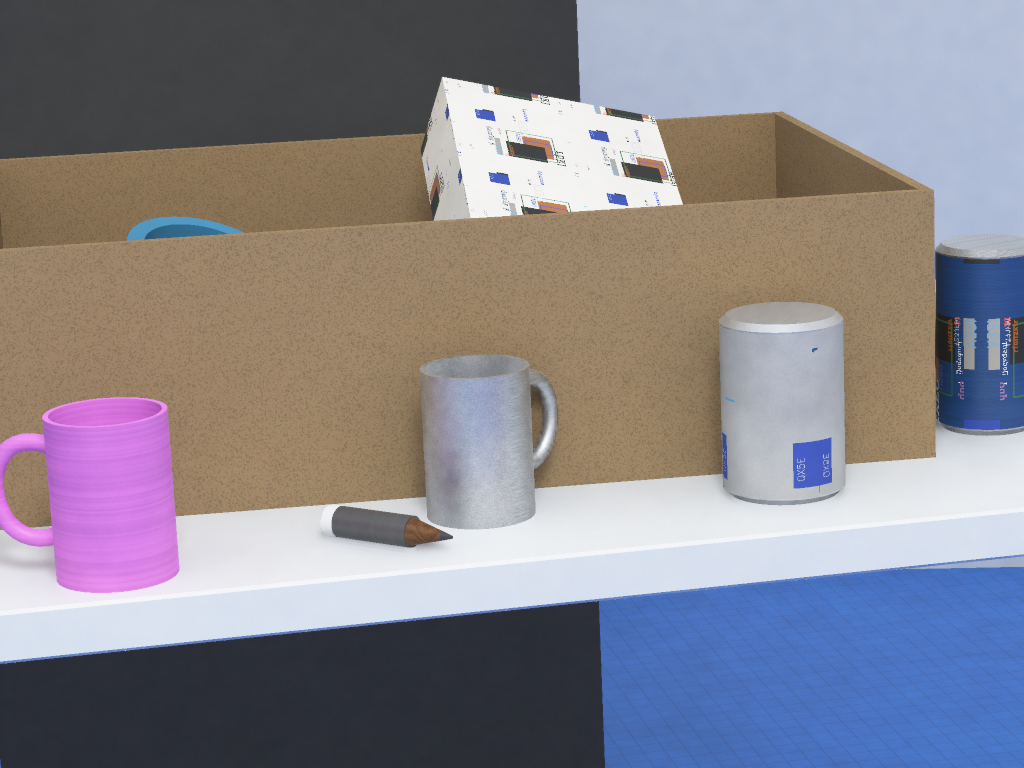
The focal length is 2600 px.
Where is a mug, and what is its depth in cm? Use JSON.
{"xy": [103, 494], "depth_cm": 142.6}
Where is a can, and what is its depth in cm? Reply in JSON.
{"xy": [980, 334], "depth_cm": 166.8}
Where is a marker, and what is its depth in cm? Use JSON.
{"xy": [378, 526], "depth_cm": 149.8}
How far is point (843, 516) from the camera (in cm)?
152.2
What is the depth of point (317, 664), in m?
3.25
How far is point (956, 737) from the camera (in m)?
3.49
